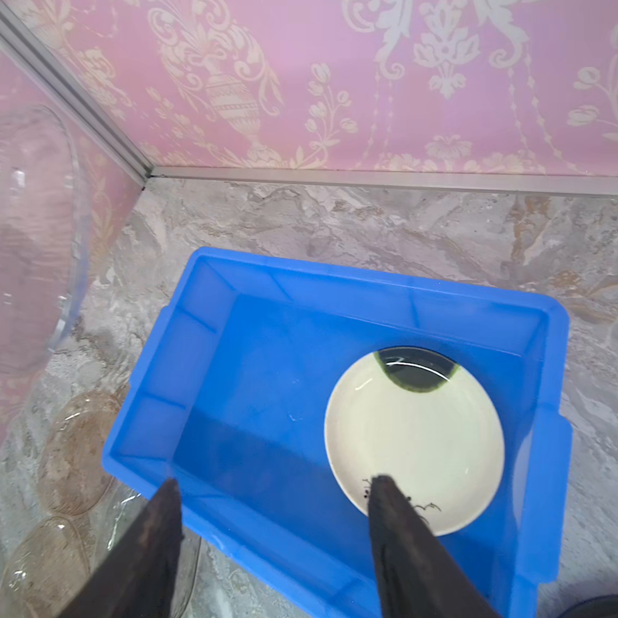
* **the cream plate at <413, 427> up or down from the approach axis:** down
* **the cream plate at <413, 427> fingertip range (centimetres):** 28.9
